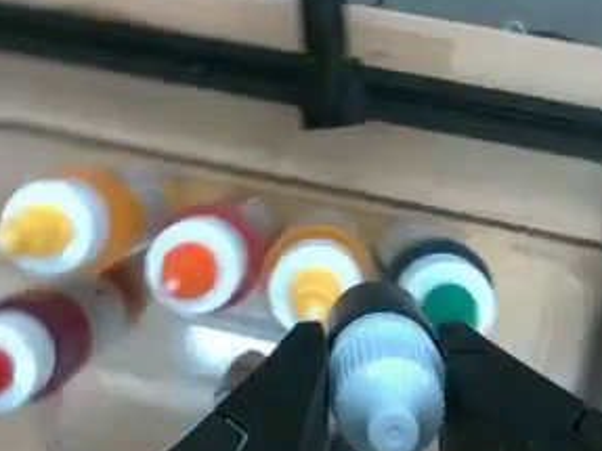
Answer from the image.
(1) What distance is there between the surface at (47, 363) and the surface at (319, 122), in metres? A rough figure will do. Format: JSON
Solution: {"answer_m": 0.13}
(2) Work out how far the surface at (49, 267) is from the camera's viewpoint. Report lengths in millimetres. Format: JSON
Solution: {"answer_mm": 195}
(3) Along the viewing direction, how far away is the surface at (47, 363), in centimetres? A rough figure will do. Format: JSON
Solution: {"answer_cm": 21}
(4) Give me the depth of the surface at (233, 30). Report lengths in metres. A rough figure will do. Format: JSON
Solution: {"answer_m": 0.28}
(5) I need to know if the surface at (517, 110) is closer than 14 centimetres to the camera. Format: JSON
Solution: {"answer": false}
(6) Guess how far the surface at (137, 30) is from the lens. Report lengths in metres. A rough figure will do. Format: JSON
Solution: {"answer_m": 0.27}
